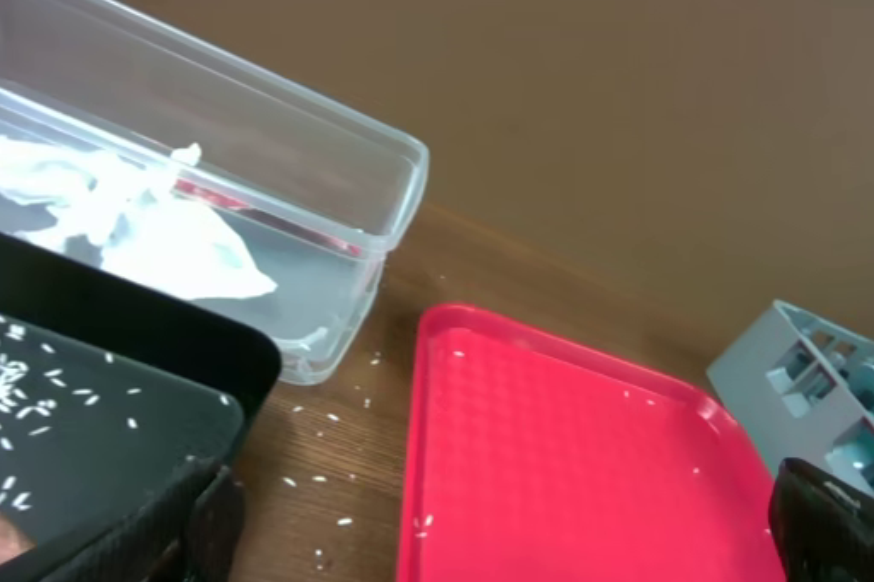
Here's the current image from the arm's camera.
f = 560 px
Do you know how far the fingertips are from the black tray near (130,413) (inches)?
My estimate: 9.4 in.

